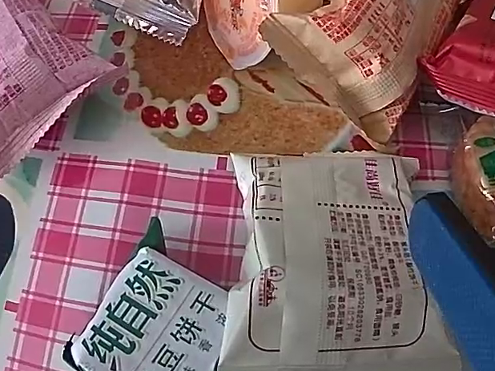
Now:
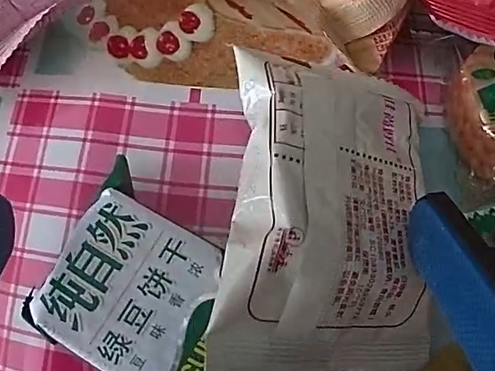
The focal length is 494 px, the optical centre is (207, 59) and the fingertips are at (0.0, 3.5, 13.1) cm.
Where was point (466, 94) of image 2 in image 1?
[469, 161]
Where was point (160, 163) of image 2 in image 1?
[190, 224]
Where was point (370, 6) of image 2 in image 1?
[382, 84]
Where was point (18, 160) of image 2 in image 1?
[57, 218]
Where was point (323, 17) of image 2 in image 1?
[340, 93]
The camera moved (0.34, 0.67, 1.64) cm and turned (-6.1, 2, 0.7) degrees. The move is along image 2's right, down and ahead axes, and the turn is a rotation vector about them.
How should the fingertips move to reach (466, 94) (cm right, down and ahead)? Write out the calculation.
Match in image 1: (469, 161)
Lens distortion: too large to triangulate
Estimated depth ≈ 13.8 cm
Right of the camera ≈ 8.0 cm
Down from the camera ≈ 1.1 cm
From the fingertips = (right, down, depth) - fingertips = (8.0, 1.1, 13.8) - (0.0, 3.5, 13.1) = (8.0, -2.4, 0.7) cm
Between the fingers? no
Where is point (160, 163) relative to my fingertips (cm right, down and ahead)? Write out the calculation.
Match in image 1: (190, 224)
Lens distortion: small
Without the rotation = (190, 224) rotated by (6.1, -2, -0.7) degrees = (175, 168)
Parallax in x = 175 - 160 = 15 px
Pixels from centre = 175 - 207 = -32 px
Depth = (focal length · move right - pixels from centre · move ahead) / parallax = (494 · 0.34 - (-32) · 1.64) / 15 = (167.96 - (-52.48)) / 15 = 220.44 / 15 = 14.7 cm
Right of the camera = (x - centre x) · depth / focal length = (160 - 207) · 14.7 / 494 = -1.4 cm
Down from the camera = (y - centre y) · depth / focal length = (163 - 59) · 14.7 / 494 = 3.1 cm
From the fingertips = (right, down, depth) - fingertips = (-1.4, 3.1, 14.7) - (0.0, 3.5, 13.1) = (-1.4, -0.4, 1.6) cm
Between the fingers? no
